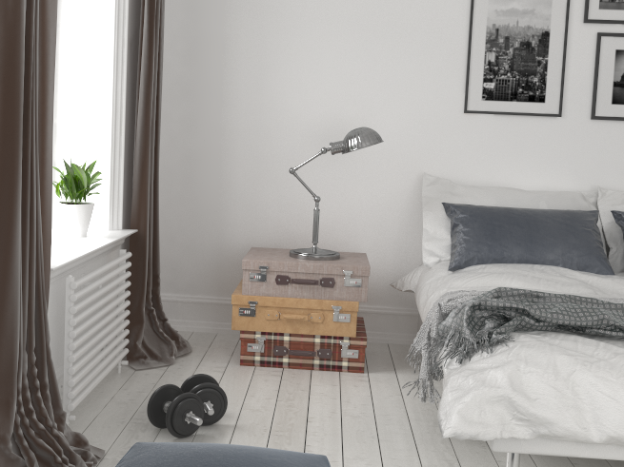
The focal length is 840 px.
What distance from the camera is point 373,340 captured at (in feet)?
16.5

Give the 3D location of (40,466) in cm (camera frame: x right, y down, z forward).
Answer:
(-88, 75, 270)

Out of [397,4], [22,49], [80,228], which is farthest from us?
[397,4]

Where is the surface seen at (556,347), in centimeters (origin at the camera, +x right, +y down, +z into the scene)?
(81, 38, 285)

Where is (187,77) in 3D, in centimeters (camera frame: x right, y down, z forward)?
(-73, -91, 489)

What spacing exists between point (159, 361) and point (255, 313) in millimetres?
547

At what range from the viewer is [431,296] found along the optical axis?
4.06 meters

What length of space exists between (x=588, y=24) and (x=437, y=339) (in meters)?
2.41

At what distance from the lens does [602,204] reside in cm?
476

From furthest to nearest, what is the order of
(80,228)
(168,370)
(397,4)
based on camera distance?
1. (397,4)
2. (168,370)
3. (80,228)

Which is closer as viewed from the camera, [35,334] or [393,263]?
[35,334]

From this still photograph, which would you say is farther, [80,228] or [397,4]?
[397,4]

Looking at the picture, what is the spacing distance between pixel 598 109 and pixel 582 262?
1.07 metres

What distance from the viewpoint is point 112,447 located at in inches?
123

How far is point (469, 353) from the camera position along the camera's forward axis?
3046 mm

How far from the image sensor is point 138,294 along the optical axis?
14.0 ft

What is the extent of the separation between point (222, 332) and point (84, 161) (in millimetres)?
1439

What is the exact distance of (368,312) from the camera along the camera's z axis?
197 inches

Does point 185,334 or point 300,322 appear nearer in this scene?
point 300,322

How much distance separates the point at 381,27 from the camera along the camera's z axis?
15.9 feet

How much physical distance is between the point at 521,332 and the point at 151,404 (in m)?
1.43

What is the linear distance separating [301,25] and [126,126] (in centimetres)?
125

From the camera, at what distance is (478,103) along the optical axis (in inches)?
192
